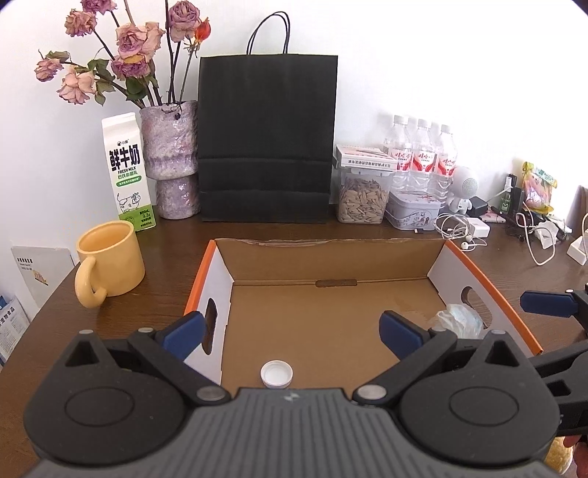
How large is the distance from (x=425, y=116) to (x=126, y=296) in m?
0.696

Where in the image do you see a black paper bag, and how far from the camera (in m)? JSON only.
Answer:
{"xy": [266, 140], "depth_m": 0.474}

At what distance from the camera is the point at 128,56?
291 mm

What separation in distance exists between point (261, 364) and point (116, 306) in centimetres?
21.8

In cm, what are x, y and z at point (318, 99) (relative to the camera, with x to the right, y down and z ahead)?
(4.6, -25.7, 43.3)

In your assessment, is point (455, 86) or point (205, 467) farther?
point (455, 86)

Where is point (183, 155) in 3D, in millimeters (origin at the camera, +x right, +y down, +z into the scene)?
(-207, -171, 477)

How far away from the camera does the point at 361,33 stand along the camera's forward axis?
0.451m

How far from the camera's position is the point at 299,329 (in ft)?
1.001

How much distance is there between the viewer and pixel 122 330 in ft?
0.916

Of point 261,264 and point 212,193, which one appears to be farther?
point 212,193

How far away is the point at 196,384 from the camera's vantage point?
0.202 ft

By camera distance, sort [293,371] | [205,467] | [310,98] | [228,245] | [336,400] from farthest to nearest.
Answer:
[310,98]
[228,245]
[293,371]
[336,400]
[205,467]

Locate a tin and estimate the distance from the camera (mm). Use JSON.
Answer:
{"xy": [413, 211], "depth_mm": 518}

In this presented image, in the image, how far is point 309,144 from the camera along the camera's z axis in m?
0.475

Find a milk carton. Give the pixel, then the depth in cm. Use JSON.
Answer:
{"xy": [126, 171], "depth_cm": 43.1}

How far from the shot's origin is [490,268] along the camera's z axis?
41.9 centimetres

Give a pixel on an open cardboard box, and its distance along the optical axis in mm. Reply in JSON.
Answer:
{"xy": [330, 268], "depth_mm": 367}

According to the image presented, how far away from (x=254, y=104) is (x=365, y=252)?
0.320 m

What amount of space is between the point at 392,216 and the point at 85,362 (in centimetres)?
56.3

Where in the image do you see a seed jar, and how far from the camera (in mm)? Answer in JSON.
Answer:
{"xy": [362, 197], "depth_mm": 519}

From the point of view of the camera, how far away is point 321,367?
0.259 metres

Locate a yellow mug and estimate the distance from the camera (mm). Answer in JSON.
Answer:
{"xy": [110, 263], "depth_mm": 304}
